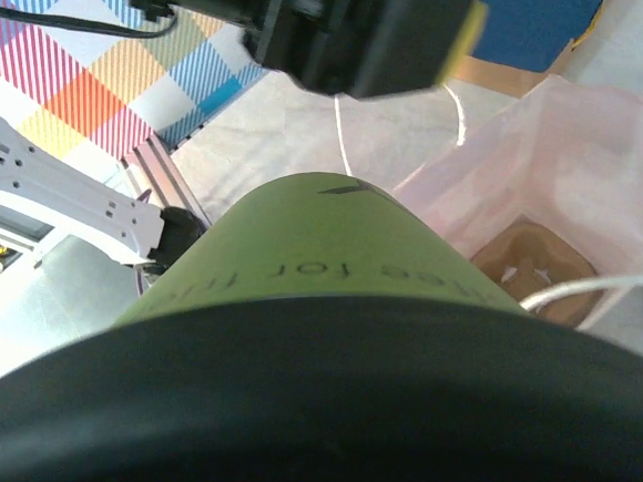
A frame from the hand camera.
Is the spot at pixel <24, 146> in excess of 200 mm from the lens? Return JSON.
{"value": true}
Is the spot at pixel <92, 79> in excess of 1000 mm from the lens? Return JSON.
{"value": false}
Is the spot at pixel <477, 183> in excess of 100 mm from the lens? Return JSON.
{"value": true}
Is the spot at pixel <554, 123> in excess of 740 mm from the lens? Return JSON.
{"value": false}
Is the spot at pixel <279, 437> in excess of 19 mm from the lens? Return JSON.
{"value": true}
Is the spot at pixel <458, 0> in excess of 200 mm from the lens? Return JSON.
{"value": false}
